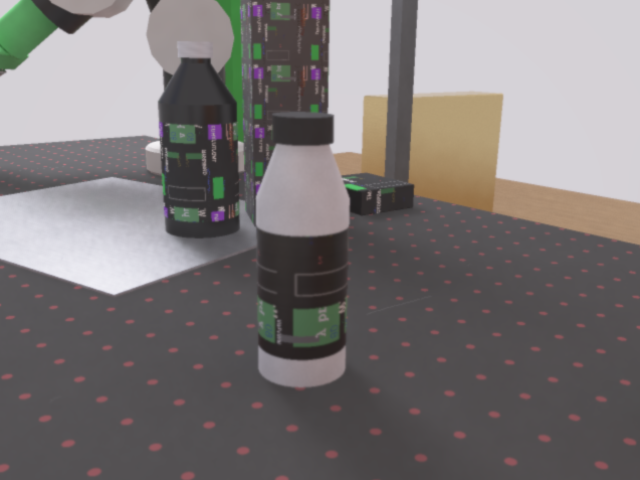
<question>Work out which of the bottle seen at (199, 148) and the box seen at (377, 193) is closer to the camera.</question>
<answer>It's the bottle.</answer>
<question>The surface at (593, 398) and the surface at (425, 222): which is further from the camera?</question>
<answer>The surface at (425, 222) is more distant.</answer>
<question>Now determine: the surface at (302, 108) or the surface at (312, 375), which is farther from the camera?</question>
<answer>The farther one is the surface at (302, 108).</answer>
<question>Range to the surface at (300, 242)? Use centimetres.</question>
<answer>Close to 31.4cm.</answer>
<question>What's the distance to the surface at (326, 172) from the camera position? Use centimetres.</question>
<answer>Close to 31.5cm.</answer>
